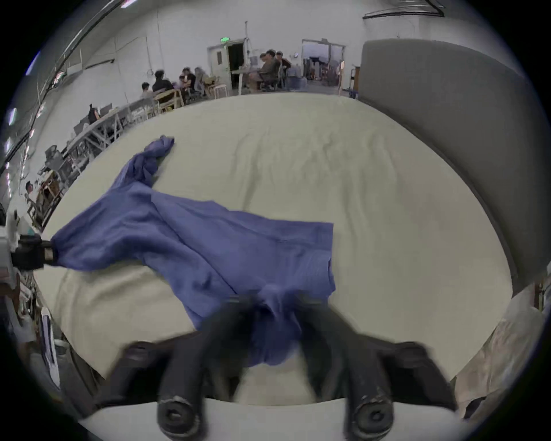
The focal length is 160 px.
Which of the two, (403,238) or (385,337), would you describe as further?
(403,238)

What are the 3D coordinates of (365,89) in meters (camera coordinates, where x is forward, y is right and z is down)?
(0.774, 0.620, -0.906)

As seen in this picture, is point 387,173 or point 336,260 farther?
point 387,173

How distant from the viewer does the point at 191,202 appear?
0.229 m

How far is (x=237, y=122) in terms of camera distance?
1.574 feet

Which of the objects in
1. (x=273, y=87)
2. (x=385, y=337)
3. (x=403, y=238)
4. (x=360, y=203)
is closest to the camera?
(x=385, y=337)

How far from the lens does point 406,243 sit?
18.1 centimetres

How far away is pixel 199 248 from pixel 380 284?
0.215 meters

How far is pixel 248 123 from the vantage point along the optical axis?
46.2 cm

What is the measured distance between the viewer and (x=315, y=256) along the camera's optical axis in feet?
0.559

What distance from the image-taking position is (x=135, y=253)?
0.557ft

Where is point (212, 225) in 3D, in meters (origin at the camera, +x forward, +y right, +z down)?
(0.200, -0.081, 0.006)

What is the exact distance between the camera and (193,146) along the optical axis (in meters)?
0.381

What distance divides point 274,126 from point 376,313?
1.608 feet

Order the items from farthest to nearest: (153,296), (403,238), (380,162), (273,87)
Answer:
(273,87)
(380,162)
(403,238)
(153,296)

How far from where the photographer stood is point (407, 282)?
0.147 meters

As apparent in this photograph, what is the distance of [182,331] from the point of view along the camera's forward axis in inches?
5.02

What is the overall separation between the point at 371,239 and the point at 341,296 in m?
0.088

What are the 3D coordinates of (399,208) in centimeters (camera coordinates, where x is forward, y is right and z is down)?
(22.2, 20.8, -2.1)

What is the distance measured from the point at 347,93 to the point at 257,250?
23.259 feet

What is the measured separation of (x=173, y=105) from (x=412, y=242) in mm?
4606

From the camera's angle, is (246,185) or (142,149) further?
(142,149)

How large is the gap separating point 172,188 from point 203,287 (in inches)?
8.64
